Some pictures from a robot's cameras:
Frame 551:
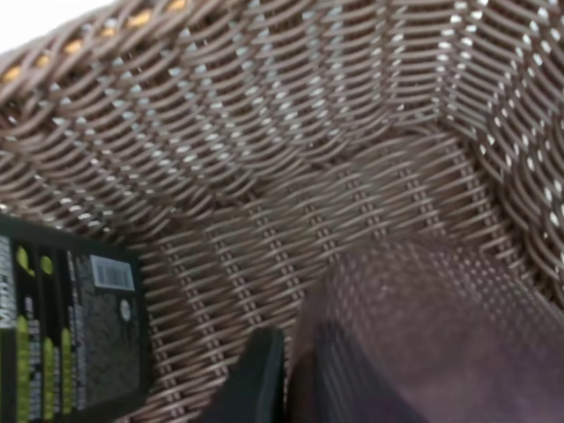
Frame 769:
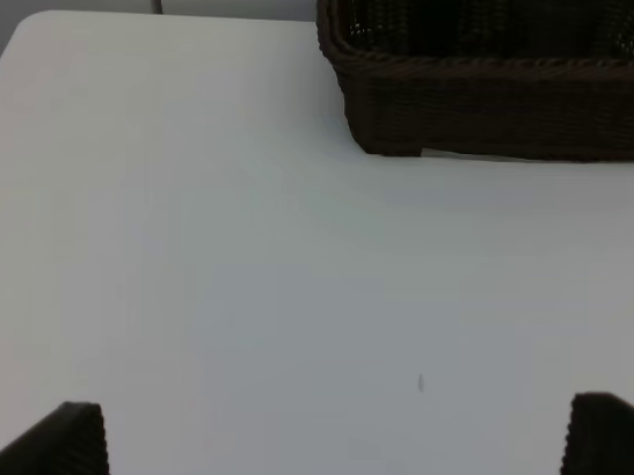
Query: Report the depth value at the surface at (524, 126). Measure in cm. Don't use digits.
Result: Fifty centimetres.
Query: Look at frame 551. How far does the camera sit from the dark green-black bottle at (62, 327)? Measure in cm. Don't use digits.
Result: Fifteen centimetres.
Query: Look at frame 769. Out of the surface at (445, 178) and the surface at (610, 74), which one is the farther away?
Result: The surface at (445, 178).
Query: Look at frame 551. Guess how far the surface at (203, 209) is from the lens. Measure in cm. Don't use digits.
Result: Twenty-two centimetres.
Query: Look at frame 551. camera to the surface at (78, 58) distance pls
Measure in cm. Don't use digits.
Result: Fifteen centimetres.
